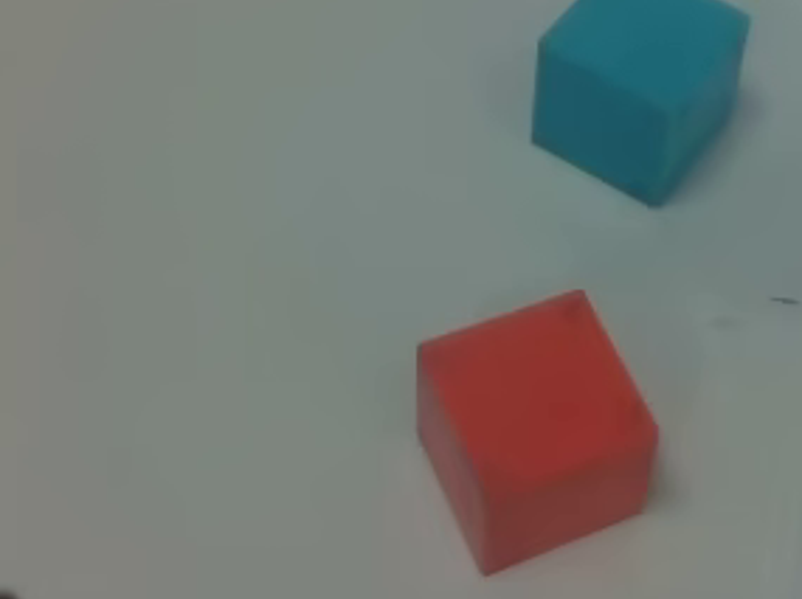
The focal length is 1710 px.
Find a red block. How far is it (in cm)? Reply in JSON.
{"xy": [536, 420], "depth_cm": 35.4}
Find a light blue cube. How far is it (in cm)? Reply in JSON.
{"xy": [643, 60], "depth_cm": 41.6}
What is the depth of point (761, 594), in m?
0.374
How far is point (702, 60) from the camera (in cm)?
41.8
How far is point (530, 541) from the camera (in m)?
0.368
